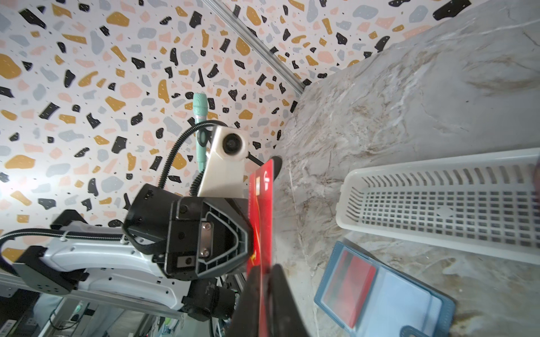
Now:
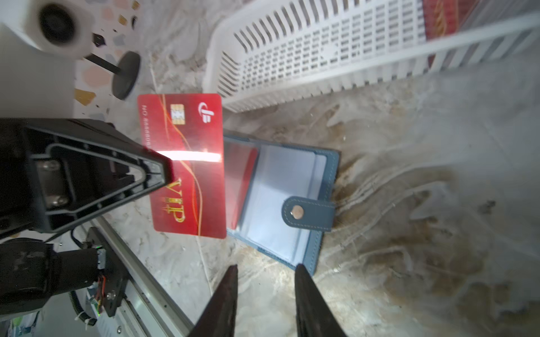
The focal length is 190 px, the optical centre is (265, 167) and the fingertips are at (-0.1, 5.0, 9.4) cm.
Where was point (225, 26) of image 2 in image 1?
[356, 173]
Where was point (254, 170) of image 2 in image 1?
[372, 286]
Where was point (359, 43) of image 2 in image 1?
[474, 215]
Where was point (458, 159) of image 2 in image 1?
out of view
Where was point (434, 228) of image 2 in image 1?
out of view
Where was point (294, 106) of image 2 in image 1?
[411, 244]
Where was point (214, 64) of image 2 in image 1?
[345, 195]
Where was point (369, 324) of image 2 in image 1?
out of view
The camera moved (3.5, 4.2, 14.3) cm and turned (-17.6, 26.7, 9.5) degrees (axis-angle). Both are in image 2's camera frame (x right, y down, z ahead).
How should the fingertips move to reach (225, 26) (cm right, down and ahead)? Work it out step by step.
Same point in image 1: (356, 173)
Lens distortion: small, but non-square pixels can throw off triangulation
Estimated depth: about 23.3 cm
Right of the camera: about -5.0 cm
Down from the camera: about -16.3 cm
From the fingertips = (right, down, depth) - fingertips = (-5.0, -16.3, 23.3) - (-0.1, 5.0, 9.4) = (-4.9, -21.3, 13.9) cm
If I closed now, would that point be between the fingertips? no
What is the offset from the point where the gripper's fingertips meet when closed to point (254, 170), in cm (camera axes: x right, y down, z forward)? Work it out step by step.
Same point in image 1: (372, 286)
Lens distortion: small, but non-square pixels can throw off triangulation
Estimated depth: about 20.4 cm
Right of the camera = (x - centre x) * depth / focal length = (254 - 265) * 20.4 / 190 = -1.2 cm
Down from the camera = (y - centre y) * depth / focal length = (170 - 167) * 20.4 / 190 = 0.3 cm
From the fingertips = (right, down, depth) - fingertips = (-1.2, 0.3, 20.4) - (-0.1, 5.0, 9.4) = (-1.1, -4.7, 11.0) cm
If I closed now, would that point be between the fingertips? no
